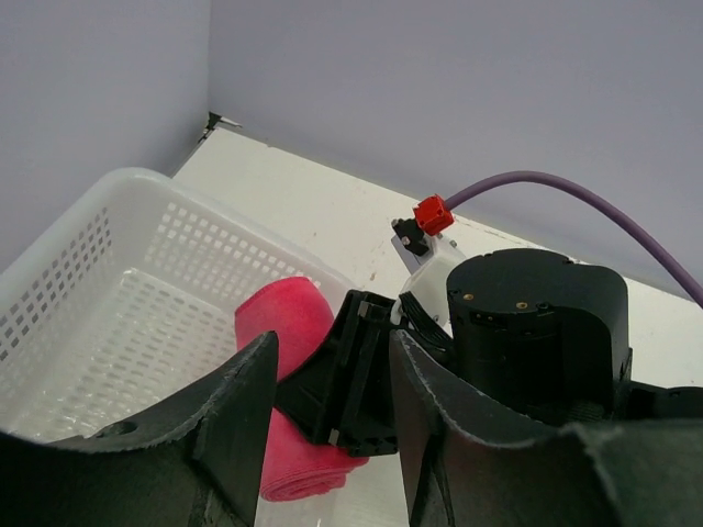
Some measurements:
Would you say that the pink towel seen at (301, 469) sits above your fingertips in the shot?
No.
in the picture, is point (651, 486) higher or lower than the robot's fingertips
Point (651, 486) is lower in the picture.
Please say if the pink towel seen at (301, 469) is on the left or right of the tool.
From what I can see, left.
